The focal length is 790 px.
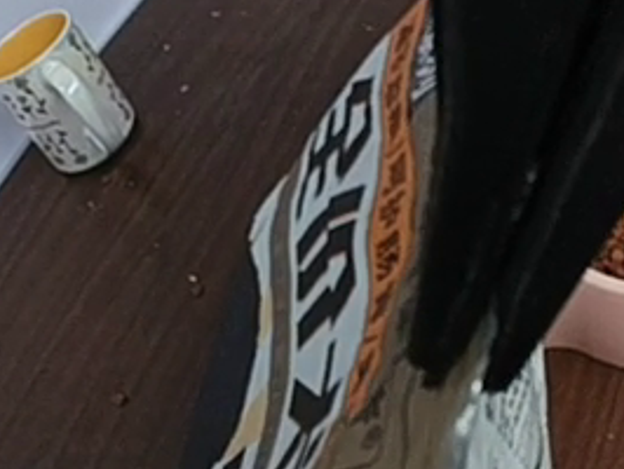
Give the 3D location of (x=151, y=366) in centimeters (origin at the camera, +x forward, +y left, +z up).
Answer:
(50.9, 10.7, -8.6)

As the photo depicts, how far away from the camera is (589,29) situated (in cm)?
8.0

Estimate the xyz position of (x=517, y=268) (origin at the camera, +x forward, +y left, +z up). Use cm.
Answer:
(9.2, -2.5, -0.4)

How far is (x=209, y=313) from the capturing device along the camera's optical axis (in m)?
0.517

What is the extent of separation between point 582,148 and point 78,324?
20.67 inches

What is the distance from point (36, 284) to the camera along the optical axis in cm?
60.8

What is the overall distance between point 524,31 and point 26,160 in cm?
72.0

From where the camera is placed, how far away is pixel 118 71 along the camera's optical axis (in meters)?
0.767

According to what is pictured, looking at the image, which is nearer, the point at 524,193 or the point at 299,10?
the point at 524,193

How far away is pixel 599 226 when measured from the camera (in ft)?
0.282

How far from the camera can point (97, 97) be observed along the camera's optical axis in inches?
24.96

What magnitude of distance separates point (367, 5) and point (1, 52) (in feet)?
1.049

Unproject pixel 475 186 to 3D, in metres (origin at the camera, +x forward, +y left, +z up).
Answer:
(0.087, -0.018, 0.005)

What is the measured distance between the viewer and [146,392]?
0.497 m

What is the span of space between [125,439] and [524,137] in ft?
1.454

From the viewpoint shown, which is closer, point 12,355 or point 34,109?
point 12,355

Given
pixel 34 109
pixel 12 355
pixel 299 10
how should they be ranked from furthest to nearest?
1. pixel 299 10
2. pixel 34 109
3. pixel 12 355

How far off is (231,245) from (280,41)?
9.05 inches

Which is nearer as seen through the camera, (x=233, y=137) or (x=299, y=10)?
(x=233, y=137)

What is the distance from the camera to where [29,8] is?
76.6 cm

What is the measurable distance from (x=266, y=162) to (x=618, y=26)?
0.521m

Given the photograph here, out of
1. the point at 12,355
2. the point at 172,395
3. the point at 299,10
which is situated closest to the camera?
the point at 172,395

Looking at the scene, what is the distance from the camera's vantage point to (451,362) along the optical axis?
0.101 meters
